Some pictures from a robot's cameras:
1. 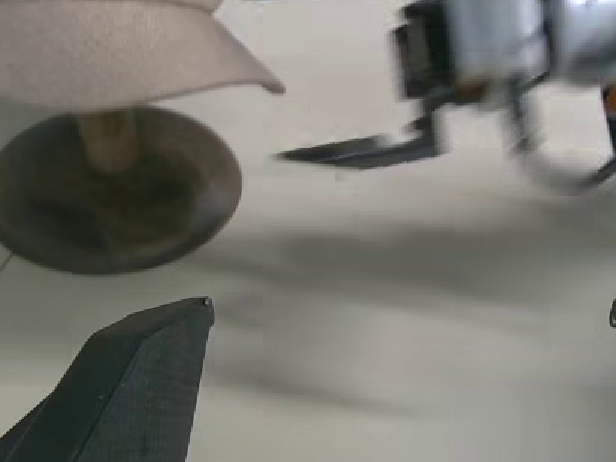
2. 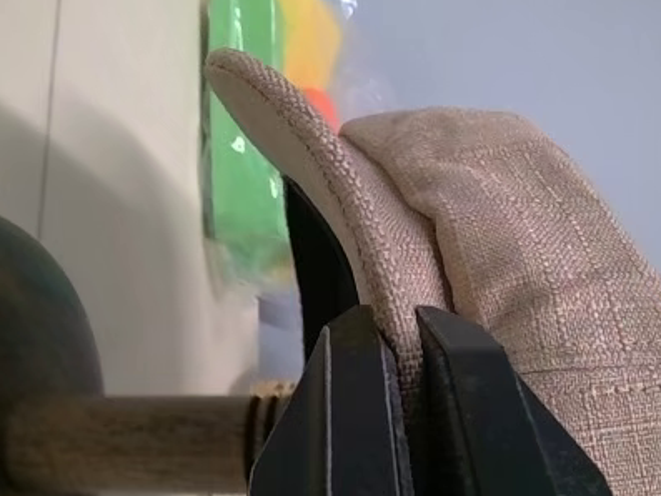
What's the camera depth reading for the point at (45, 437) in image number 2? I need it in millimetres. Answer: 137
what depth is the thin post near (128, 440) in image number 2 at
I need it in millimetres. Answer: 138
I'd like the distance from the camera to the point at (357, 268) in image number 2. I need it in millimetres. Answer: 94
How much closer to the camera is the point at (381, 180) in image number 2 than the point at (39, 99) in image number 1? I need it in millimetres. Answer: 114
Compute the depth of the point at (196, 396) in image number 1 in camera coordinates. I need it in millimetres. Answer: 95
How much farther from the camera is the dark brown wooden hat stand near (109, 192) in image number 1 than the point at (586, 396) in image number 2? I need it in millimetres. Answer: 260
